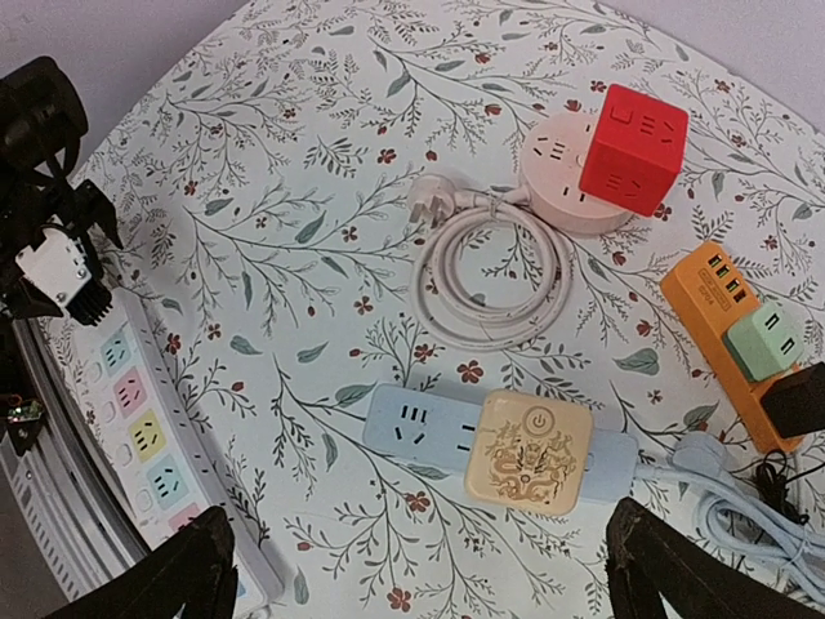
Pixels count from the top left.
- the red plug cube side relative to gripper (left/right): right
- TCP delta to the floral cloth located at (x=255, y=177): left 14.9 centimeters, up 3.7 centimeters and forward 34.0 centimeters
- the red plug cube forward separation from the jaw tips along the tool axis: 19.5 centimeters
